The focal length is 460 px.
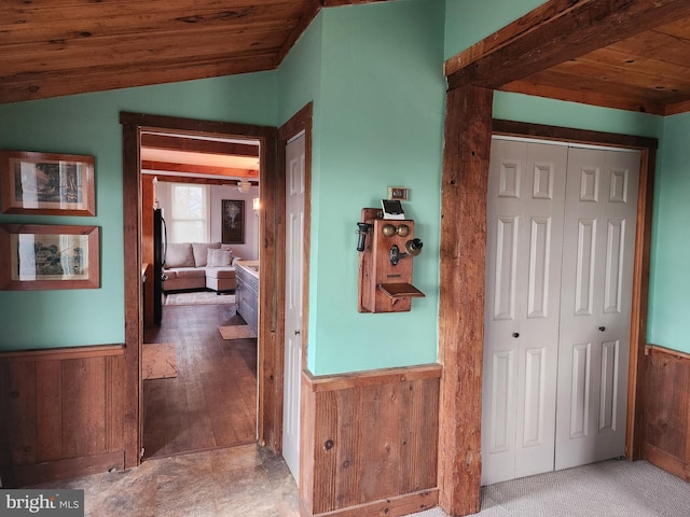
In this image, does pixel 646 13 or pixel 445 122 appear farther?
pixel 445 122

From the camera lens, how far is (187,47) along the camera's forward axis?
2244 mm

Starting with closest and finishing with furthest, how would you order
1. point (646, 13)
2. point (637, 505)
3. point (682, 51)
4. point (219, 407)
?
point (646, 13) → point (682, 51) → point (637, 505) → point (219, 407)

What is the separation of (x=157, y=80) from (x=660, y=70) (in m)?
2.68

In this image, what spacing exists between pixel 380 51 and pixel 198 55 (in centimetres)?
95

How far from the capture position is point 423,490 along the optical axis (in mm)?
2406

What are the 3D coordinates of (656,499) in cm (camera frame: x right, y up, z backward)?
(173, -134, -257)

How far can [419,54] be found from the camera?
7.45 feet

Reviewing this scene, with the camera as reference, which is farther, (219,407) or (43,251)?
(219,407)

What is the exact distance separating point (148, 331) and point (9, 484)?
3.71m

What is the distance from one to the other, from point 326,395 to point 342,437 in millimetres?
239

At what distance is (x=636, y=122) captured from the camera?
9.43ft

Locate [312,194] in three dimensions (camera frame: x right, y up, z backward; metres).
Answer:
(-0.16, 0.31, -2.22)

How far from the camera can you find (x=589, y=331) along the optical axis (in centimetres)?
287

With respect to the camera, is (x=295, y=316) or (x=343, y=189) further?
(x=295, y=316)

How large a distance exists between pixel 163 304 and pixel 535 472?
22.2ft

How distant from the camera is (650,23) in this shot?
1.47 meters

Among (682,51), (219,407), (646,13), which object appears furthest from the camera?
(219,407)

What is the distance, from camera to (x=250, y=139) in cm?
293

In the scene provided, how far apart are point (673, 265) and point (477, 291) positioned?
1.53 meters

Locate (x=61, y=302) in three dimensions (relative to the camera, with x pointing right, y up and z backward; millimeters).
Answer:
(-1583, -244, -2590)

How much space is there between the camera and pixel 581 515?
2416 mm

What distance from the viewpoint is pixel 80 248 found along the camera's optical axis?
8.48 feet
